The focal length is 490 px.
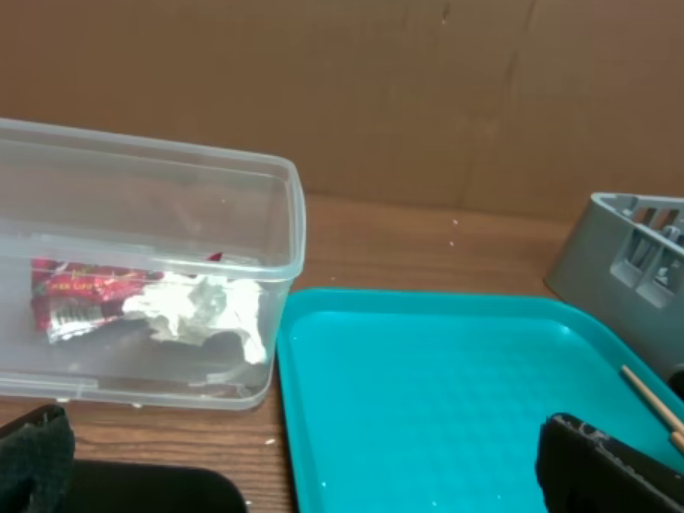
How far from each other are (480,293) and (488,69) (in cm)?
27.2

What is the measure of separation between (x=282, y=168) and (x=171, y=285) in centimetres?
16.5

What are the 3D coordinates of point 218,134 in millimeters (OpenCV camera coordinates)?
(-146, -144, 566)

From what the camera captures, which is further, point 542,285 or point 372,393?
point 542,285

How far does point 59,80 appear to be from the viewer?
507 mm

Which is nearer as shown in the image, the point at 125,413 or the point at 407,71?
the point at 125,413

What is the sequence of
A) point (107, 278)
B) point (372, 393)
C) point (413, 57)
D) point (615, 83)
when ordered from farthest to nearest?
1. point (615, 83)
2. point (413, 57)
3. point (372, 393)
4. point (107, 278)

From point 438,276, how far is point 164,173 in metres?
0.284

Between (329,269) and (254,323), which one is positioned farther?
(329,269)

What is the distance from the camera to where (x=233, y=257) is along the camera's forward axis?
0.439 metres

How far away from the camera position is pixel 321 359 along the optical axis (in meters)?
0.357

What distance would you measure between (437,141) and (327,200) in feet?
0.507

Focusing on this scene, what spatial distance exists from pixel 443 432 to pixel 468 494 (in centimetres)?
4.4

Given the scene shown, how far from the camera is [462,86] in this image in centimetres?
58.6

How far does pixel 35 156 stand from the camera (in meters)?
0.372

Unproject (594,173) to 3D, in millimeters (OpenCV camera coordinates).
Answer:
(341, -112, 682)

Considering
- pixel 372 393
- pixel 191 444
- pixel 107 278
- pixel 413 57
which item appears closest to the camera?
pixel 107 278

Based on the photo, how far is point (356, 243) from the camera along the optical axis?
1.749 feet

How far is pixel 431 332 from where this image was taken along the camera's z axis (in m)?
0.416

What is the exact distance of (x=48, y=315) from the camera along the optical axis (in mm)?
259

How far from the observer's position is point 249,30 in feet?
1.687

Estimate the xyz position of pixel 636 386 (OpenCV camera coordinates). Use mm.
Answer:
(234, 104, 401)

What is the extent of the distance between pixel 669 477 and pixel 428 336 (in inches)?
13.44
